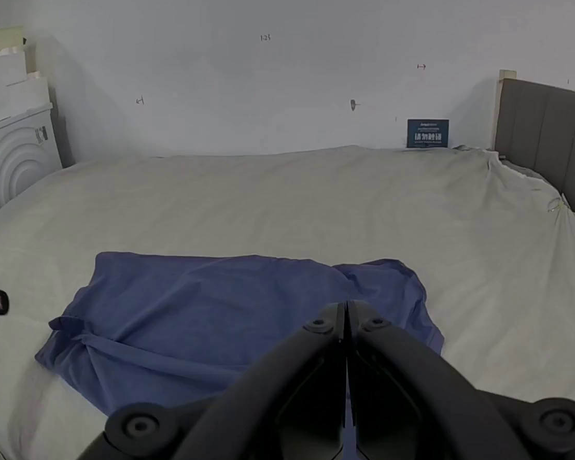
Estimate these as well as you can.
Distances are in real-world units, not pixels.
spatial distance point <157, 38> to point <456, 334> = 1446 mm
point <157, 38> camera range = 1045 mm
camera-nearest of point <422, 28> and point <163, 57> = point <422, 28>
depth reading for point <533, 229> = 473 mm
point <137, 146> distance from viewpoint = 1340 mm
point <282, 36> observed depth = 964 mm
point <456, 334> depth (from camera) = 358 mm
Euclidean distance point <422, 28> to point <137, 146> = 1399 mm
